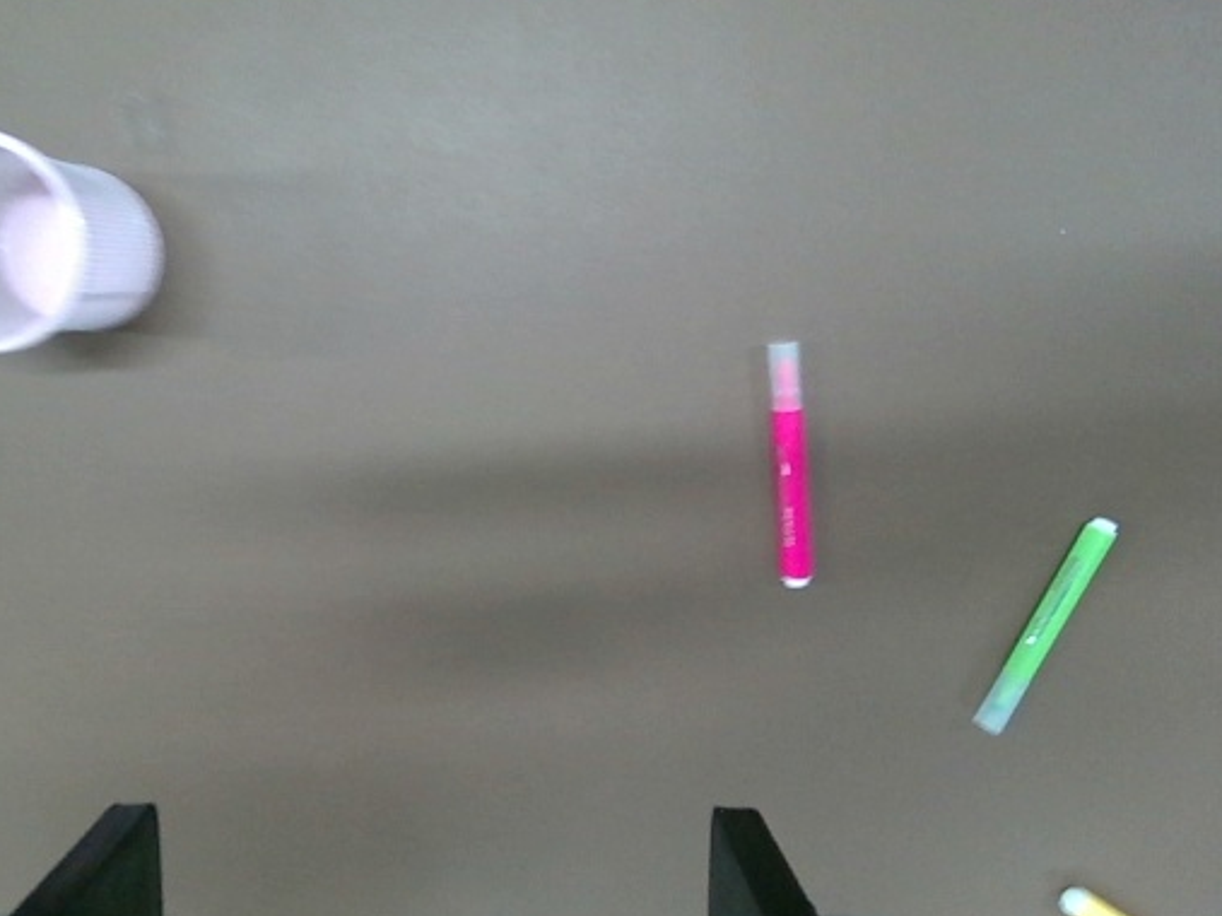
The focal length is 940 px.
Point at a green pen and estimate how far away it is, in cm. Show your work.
Position in the image: (1093, 543)
Edge pixels: (984, 729), (1107, 519)
Span in the image = √((1107 - 984)² + (729 - 519)²) = 243 px
True span ≈ 13.4 cm
Distance = focal length · true span / span in the image = 940 · 13.4 / 243 = 51.8 cm
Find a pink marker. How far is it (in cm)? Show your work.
Position in the image: (791, 464)
Edge pixels: (784, 342), (798, 585)
Span in the image = √((798 - 784)² + (585 - 342)²) = 243 px
True span ≈ 13.1 cm
Distance = focal length · true span / span in the image = 940 · 13.1 / 243 = 50.7 cm
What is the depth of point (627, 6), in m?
0.449
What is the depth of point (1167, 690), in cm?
52.4
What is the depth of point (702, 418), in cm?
49.1
